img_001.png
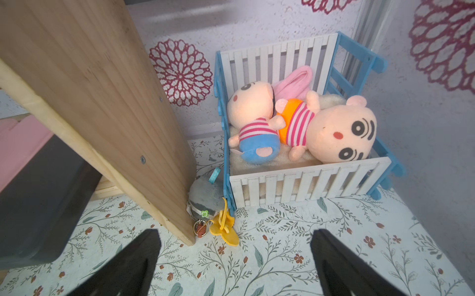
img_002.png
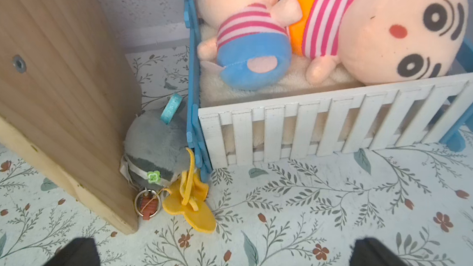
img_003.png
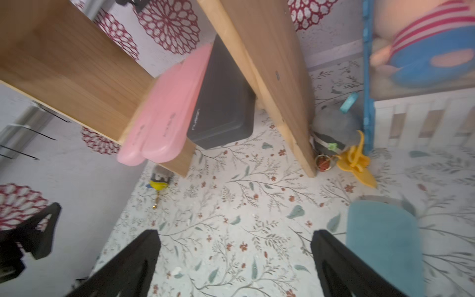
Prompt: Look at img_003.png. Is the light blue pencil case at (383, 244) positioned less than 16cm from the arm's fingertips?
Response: No.

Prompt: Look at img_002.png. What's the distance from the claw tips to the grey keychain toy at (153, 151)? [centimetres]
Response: Approximately 19.0cm.

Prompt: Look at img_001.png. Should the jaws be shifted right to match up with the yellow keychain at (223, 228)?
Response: No.

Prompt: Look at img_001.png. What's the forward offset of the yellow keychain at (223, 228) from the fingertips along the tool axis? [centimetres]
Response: Approximately 14.8cm.

